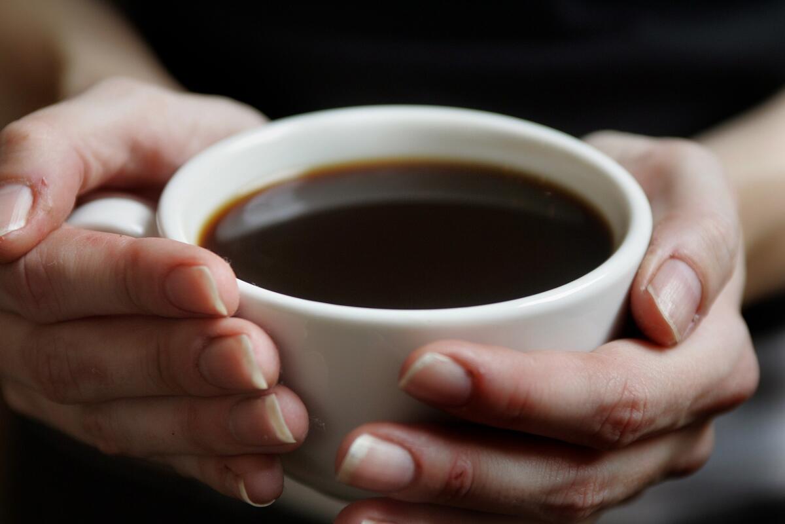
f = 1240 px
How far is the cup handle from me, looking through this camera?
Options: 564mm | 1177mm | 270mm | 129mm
270mm
